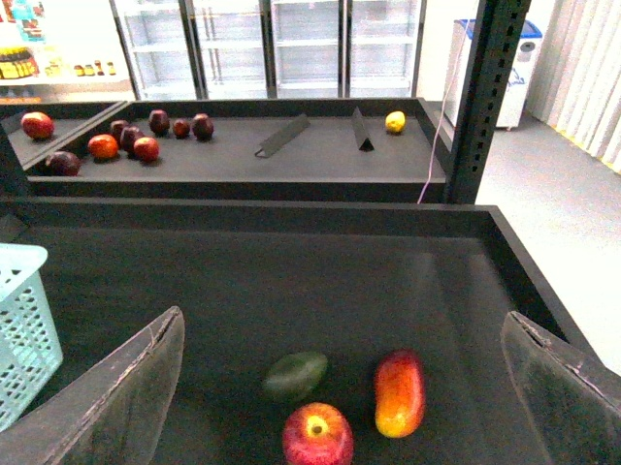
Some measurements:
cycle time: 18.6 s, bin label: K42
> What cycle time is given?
18.6 s
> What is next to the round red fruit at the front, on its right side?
A reddish-orange oblong item
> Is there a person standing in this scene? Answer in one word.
No
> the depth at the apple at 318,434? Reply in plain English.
It's roughly 423 mm from the lens.
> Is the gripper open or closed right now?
The gripper is open.
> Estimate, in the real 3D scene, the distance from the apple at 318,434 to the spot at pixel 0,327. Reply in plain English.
Looks like 385 mm.
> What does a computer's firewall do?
Filters network traffic
